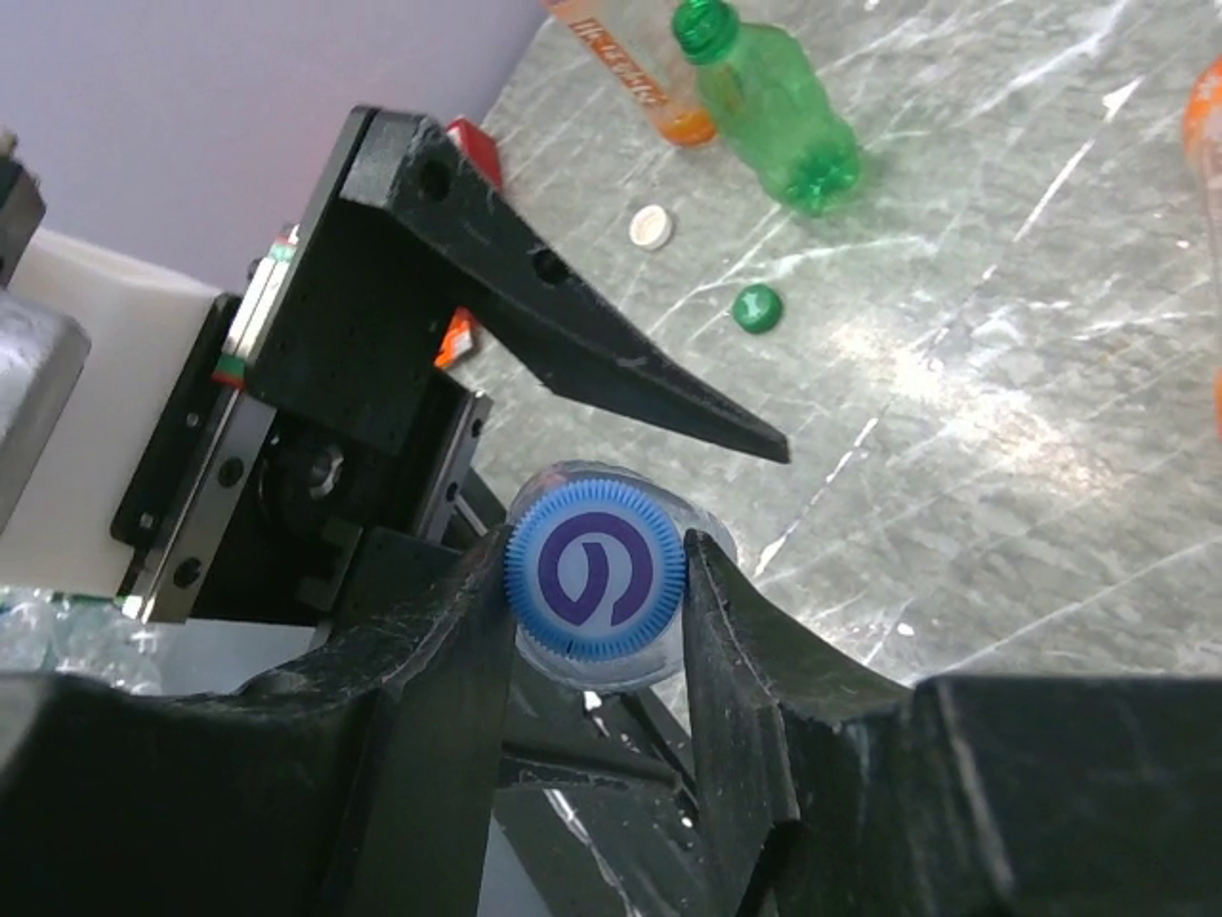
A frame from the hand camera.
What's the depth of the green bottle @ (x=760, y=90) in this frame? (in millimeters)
The green bottle @ (x=760, y=90) appears at a camera distance of 383 millimeters.

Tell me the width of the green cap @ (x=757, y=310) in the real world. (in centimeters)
The physical width of the green cap @ (x=757, y=310) comes out to 2.9 centimeters.

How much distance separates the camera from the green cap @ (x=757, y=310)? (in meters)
Looking through the camera, the green cap @ (x=757, y=310) is about 0.473 meters away.

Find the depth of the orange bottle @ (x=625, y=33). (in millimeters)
From where the picture was taken, the orange bottle @ (x=625, y=33) is about 446 millimeters away.

